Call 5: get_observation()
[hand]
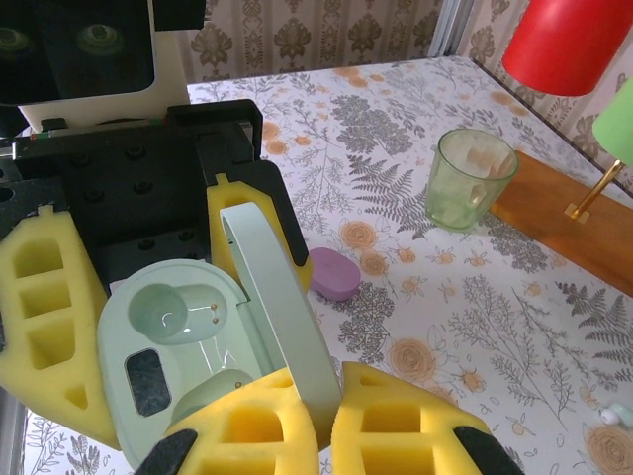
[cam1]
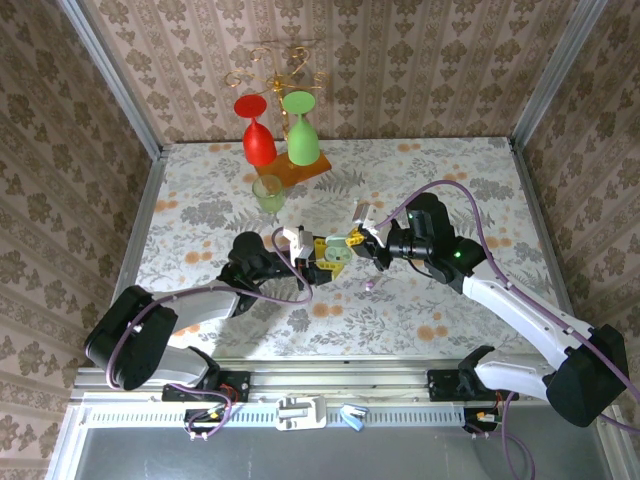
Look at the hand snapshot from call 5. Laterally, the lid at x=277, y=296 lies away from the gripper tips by 0.9cm to the left.
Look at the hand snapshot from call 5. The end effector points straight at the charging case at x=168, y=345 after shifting 4.0cm to the left and 0.4cm up.
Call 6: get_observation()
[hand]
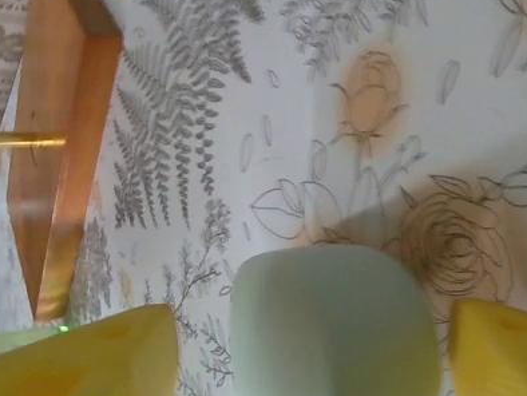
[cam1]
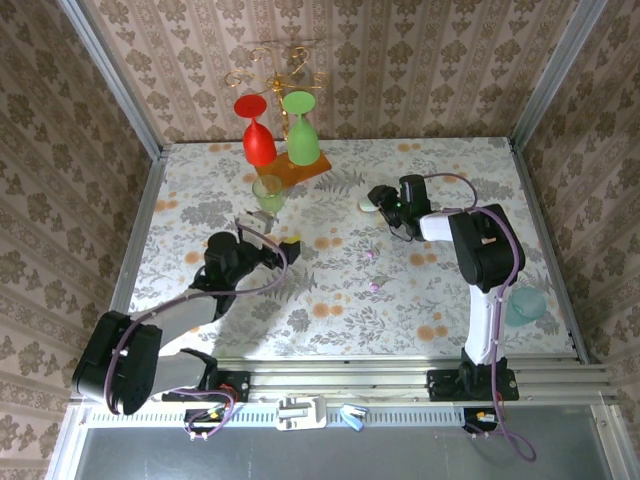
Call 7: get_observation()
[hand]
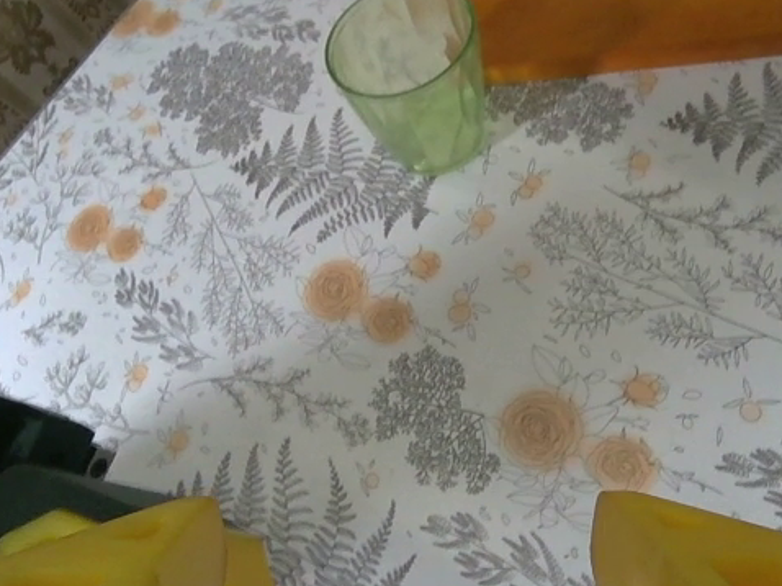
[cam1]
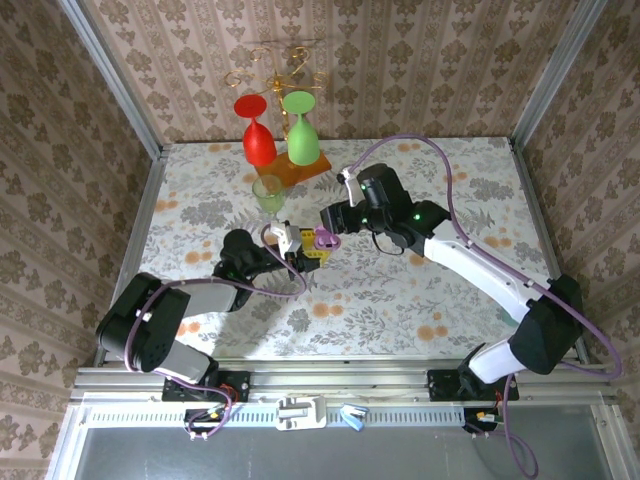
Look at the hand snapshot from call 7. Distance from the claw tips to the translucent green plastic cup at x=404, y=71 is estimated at 32.9cm.
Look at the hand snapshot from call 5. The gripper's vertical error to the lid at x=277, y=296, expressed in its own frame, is 3.0cm up.
